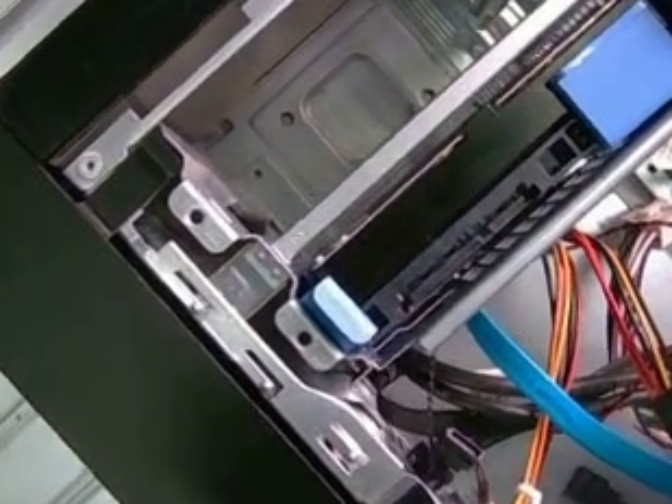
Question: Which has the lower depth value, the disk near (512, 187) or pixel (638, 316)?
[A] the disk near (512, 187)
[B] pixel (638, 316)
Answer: A

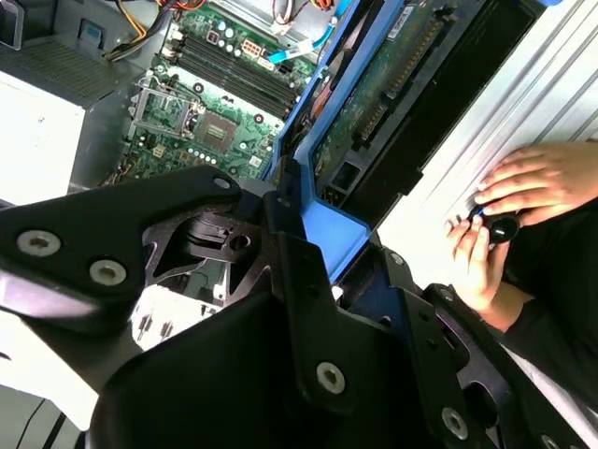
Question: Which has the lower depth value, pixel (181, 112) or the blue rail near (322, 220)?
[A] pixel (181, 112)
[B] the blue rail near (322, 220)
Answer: B

